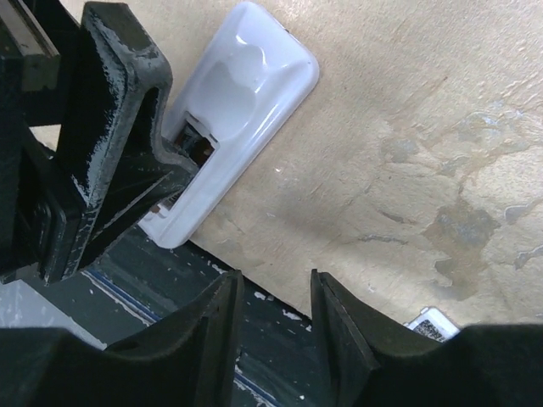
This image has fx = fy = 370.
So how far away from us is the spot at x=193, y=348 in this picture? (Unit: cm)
7.5 cm
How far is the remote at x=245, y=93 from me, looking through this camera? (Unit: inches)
6.6 in
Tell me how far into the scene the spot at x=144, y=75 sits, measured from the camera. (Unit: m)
0.078 m
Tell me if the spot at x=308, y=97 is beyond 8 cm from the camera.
yes
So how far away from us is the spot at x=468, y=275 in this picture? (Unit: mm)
165 mm
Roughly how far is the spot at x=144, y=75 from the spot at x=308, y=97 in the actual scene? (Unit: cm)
10.8 cm
